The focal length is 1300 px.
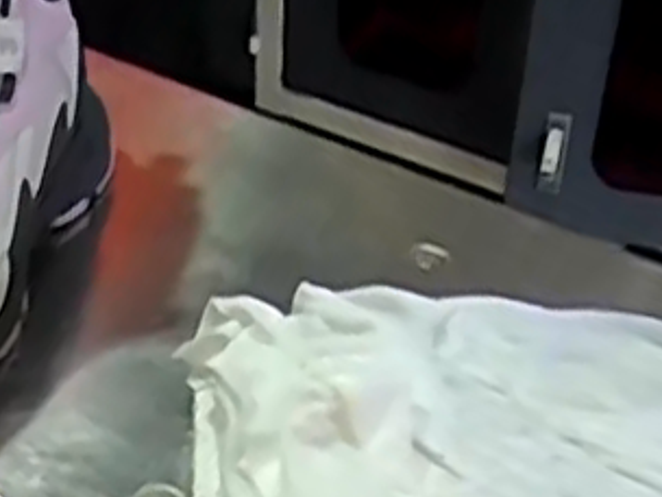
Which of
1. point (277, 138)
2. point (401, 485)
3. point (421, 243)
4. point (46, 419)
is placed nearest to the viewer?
point (401, 485)

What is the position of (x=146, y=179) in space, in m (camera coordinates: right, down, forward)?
(-0.095, -0.036, 0.671)

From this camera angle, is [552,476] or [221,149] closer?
[552,476]

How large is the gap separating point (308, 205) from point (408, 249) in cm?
6.3

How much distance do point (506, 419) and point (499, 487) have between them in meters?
0.03

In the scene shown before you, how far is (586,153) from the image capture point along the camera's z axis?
1737 mm

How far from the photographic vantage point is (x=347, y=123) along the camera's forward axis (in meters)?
2.09

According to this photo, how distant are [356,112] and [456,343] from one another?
1.56m

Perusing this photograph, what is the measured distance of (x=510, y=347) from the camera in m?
0.52

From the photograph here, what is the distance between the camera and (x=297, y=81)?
2105 mm

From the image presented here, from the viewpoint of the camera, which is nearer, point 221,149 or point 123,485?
point 123,485

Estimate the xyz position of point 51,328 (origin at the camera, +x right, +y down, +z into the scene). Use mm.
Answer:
(-124, 35, 570)

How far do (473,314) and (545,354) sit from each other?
1.25 inches

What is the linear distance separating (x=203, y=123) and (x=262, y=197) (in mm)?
65

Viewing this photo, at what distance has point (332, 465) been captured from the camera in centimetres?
45.7

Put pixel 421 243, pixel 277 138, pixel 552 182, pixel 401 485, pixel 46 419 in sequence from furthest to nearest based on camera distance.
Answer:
1. pixel 552 182
2. pixel 277 138
3. pixel 421 243
4. pixel 46 419
5. pixel 401 485

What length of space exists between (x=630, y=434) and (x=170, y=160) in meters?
0.29

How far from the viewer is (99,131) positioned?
2.084 ft

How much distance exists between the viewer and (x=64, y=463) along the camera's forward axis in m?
0.49

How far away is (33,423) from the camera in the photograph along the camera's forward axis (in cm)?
51.3

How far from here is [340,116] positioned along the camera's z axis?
82.15 inches

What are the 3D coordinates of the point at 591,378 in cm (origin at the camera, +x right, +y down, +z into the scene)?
(10.0, 5.1, 52.4)

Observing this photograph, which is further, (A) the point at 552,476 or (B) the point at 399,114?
(B) the point at 399,114
